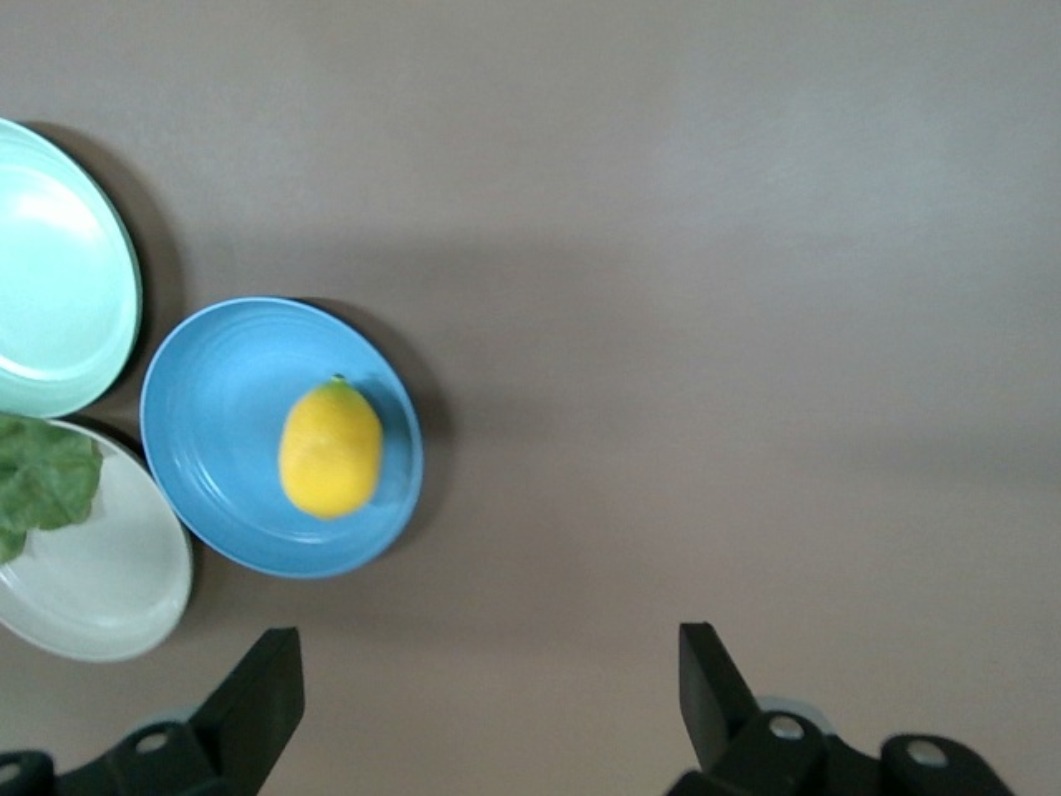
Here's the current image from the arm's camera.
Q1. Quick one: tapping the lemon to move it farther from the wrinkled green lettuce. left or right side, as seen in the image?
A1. left

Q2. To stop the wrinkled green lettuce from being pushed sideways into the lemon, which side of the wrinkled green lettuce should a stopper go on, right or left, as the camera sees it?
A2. right

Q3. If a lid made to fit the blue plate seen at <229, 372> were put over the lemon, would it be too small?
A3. no

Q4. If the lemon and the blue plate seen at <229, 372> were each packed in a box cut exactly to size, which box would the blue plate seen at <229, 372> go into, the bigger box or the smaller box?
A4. the bigger box

